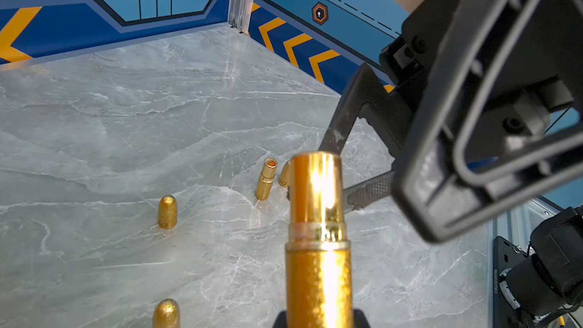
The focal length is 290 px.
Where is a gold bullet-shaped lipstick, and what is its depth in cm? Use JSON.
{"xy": [318, 248], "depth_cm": 7.4}
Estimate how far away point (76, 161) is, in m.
0.34
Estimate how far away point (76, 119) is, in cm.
37.5
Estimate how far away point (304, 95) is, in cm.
60.9
